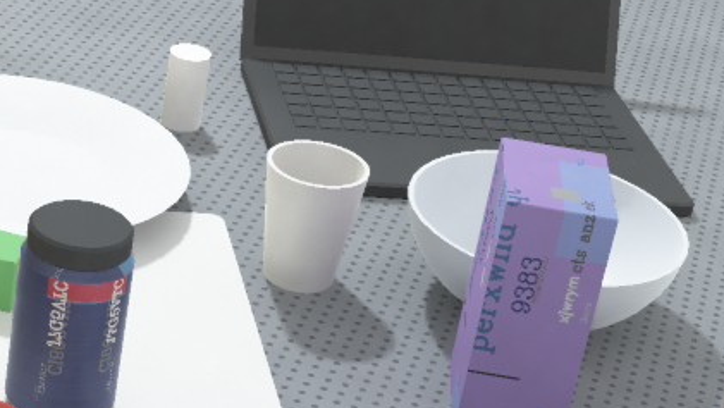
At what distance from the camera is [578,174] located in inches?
47.66

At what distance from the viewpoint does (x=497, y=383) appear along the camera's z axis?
1.215 m

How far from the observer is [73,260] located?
1115 mm

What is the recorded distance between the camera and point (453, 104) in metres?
1.633

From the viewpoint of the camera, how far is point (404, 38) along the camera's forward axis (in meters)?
1.678

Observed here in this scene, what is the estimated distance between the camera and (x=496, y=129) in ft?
5.268
